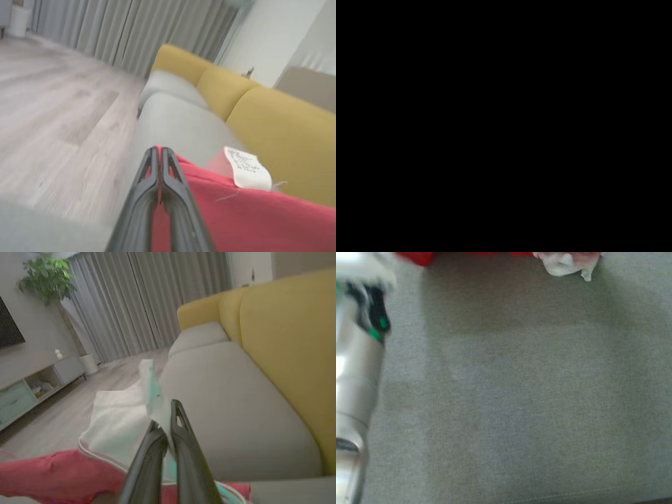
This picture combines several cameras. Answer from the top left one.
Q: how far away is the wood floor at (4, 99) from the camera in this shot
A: 111.9 cm.
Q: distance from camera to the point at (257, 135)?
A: 108.8 cm.
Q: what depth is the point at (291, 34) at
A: 169.2 cm.
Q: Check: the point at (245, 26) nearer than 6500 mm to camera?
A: Yes.
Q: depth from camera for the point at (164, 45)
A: 274.3 cm.
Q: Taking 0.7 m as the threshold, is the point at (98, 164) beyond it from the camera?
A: Yes.
